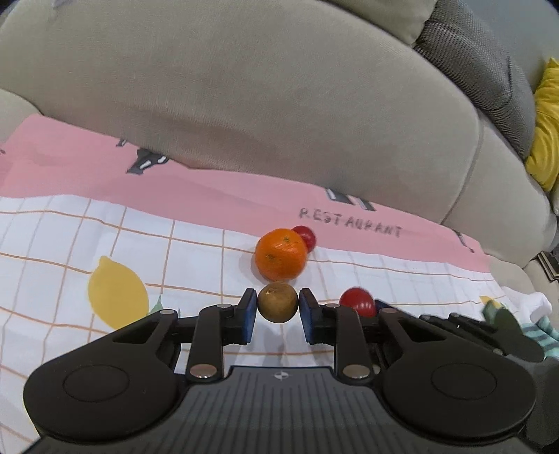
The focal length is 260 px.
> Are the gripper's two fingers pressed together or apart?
The two fingers are apart.
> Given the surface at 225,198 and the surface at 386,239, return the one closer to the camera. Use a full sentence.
In this photo, of the surface at 225,198 and the surface at 386,239, the one closer to the camera is the surface at 225,198.
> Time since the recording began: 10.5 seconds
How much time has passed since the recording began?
10.5 seconds have passed since the recording began.
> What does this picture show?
A black gripper is over a pale patterned cloth with several small round fruit-like items on it, in front of a light-coloured sofa or cushion.
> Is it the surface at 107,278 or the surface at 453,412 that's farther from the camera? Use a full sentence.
In this photo, of the surface at 107,278 and the surface at 453,412, the more distant one is the surface at 107,278.
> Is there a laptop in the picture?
No, there is no laptop in view.
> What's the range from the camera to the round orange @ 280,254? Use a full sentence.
The distance between the camera and the round orange @ 280,254 comes out to 21.5 cm.
